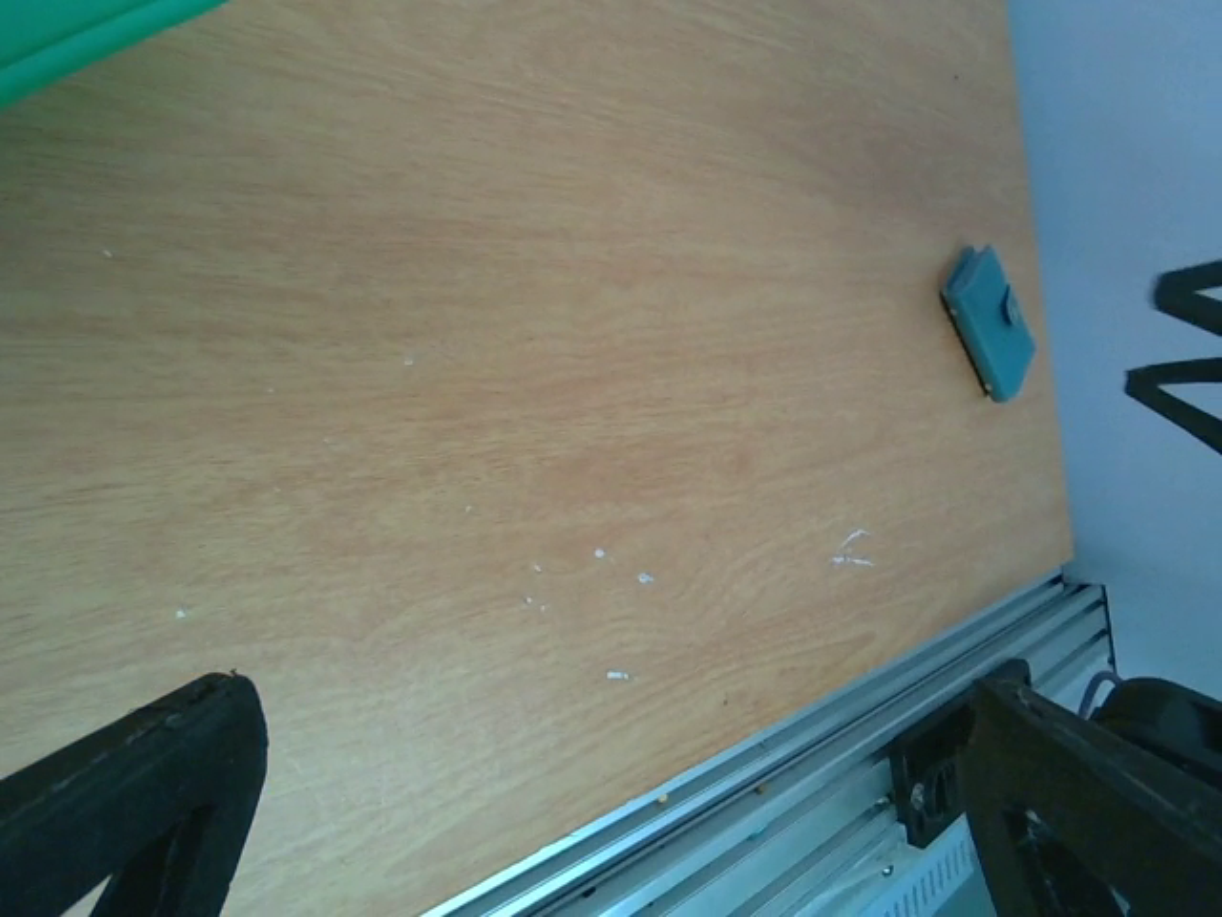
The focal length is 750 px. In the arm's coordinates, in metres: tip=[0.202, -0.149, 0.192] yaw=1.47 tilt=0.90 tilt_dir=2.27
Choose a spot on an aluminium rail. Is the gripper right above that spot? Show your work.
Aluminium rail: at (841, 767)
Where the gripper would land: (222, 620)
Gap right in the image: about 0.340 m
Gap up in the image: about -0.098 m
Image right, in the arm's axes = (cos(yaw), sin(yaw)) = (cos(1.47), sin(1.47)) = (0.101, 0.995)
Image up, in the arm's axes = (-sin(yaw), cos(yaw)) = (-0.995, 0.101)
Move = gap right * image right + gap up * image up = 0.340 * (0.101, 0.995) + (-0.098) * (-0.995, 0.101) = (0.132, 0.328) m
New position = tip + move = (0.202, -0.149) + (0.132, 0.328) = (0.334, 0.179) m
Length of the move = sqrt(0.132^2 + 0.328^2) = 0.354 m
Lined up (within 0.02 m)? 0.354 >= 0.02, so no
